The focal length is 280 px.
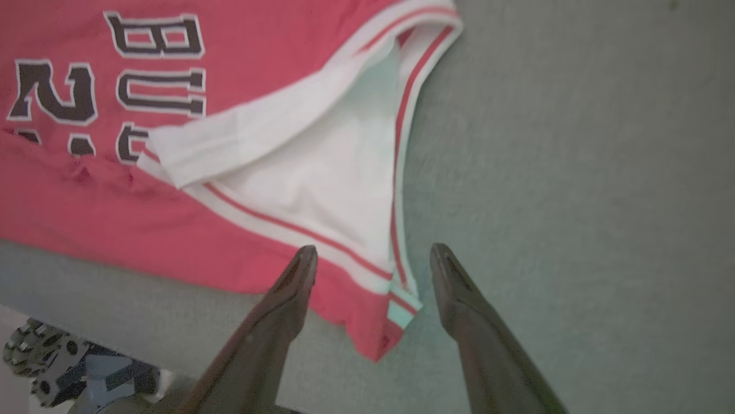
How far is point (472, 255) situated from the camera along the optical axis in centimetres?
15.6

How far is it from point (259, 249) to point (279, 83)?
0.306 ft

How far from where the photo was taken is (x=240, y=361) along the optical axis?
0.064 m

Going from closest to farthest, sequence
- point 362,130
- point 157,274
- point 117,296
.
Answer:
1. point 362,130
2. point 157,274
3. point 117,296

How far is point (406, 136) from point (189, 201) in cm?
12.8

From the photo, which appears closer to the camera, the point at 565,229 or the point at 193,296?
the point at 565,229

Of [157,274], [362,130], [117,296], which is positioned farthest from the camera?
[117,296]

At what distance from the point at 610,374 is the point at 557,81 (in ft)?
0.529

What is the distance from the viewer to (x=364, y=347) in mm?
141

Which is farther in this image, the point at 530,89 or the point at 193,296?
the point at 193,296

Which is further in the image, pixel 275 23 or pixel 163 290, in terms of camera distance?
pixel 163 290

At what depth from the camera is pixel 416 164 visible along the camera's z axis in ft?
0.513

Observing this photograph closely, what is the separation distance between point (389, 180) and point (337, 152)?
0.104 ft

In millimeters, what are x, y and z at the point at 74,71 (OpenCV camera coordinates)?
(-189, -102, 171)

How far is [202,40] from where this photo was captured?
16.0cm

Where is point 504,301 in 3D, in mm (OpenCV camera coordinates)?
(76, 39, 155)

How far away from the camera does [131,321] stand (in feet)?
0.645

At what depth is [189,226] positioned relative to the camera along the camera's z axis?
0.166 m

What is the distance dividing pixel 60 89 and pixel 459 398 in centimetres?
31.6

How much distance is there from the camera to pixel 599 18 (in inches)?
5.60

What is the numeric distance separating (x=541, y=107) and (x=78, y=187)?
0.285m

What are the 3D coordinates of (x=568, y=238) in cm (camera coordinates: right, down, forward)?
(10.8, 0.5, 15.0)

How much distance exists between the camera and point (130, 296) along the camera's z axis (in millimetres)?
192
